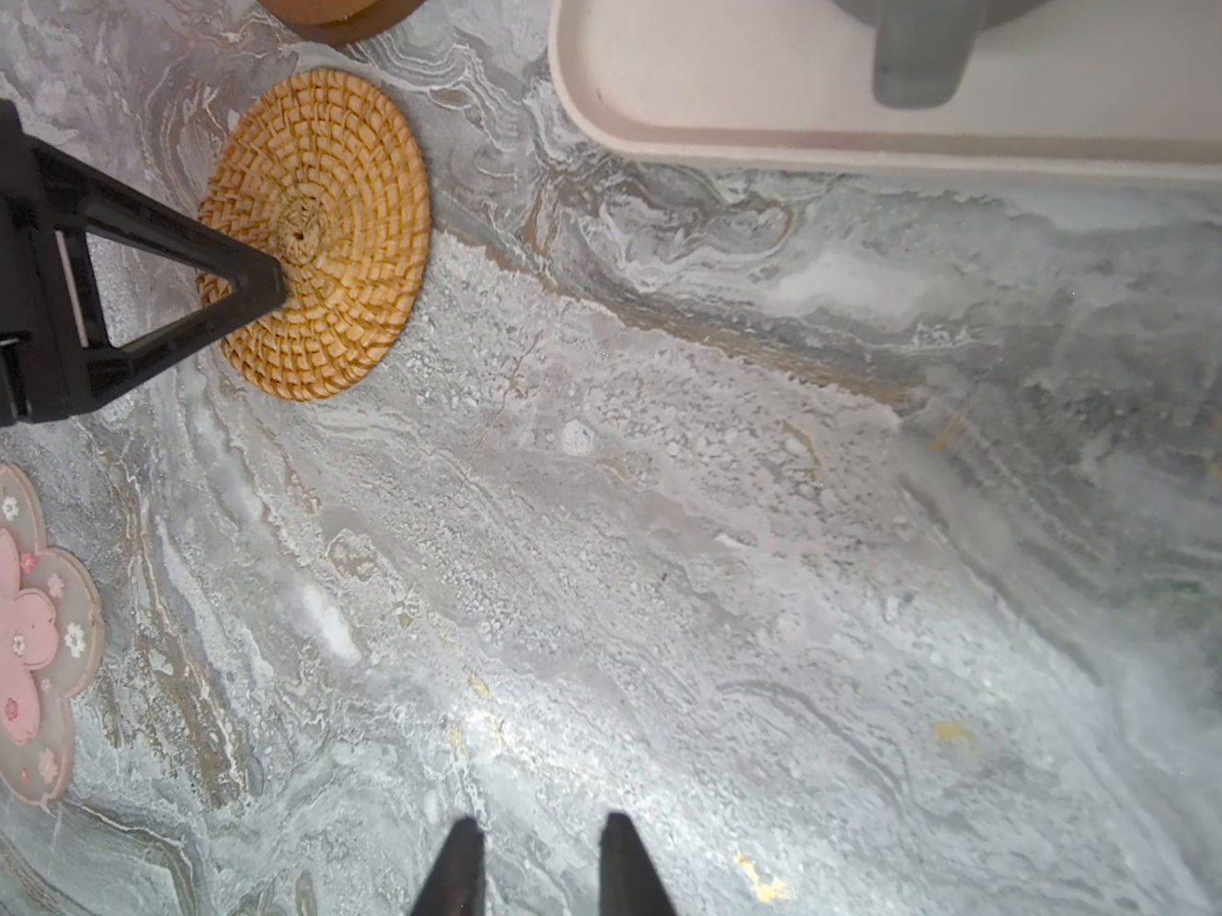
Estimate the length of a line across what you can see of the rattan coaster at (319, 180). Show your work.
Actual size: about 10.7 cm
Edge pixels: (291, 77), (346, 387)
Size in the image = sqrt((346 - 291)^2 + (387 - 77)^2) = 315 px
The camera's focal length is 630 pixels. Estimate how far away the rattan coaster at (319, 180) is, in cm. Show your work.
Distance from the camera = focal length * actual size / size in the image = 630 * 10.7 / 315 = 21.4 cm
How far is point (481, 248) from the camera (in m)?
0.20
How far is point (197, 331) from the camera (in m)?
0.20
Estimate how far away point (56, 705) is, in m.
0.30
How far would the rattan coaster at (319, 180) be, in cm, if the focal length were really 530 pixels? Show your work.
Distance from the camera = focal length * actual size / size in the image = 530 * 10.7 / 315 = 18.0 cm
